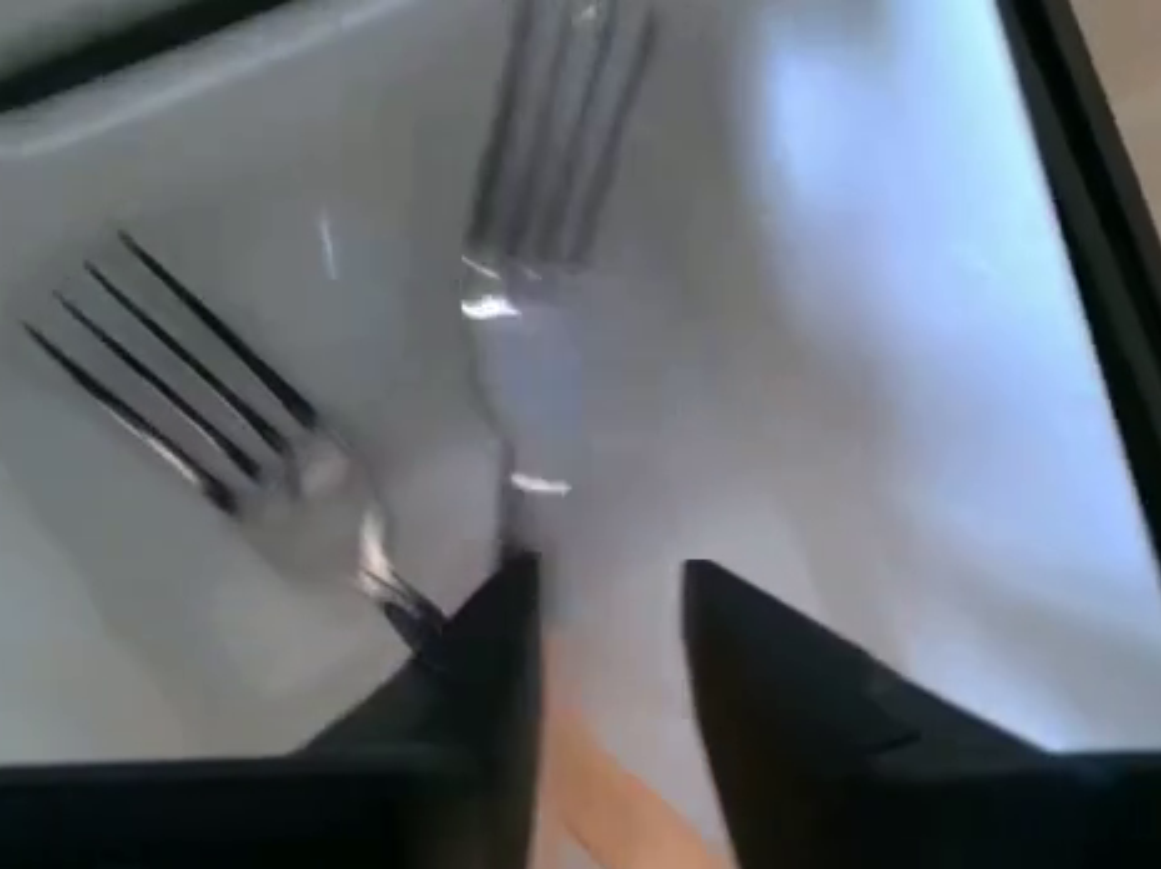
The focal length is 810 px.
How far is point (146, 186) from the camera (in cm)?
13.4
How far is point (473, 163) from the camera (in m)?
0.141
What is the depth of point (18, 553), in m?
0.140
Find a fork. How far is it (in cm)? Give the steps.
Pixel: (295, 465)
Opposite edges: (210, 500), (306, 398)
Size in pixels = √((306 - 210)² + (500 - 398)²) = 140 px
Actual size ≈ 2.3 cm
Depth = focal length × actual size / size in pixels = 810 × 2.3 / 140 = 13.3 cm
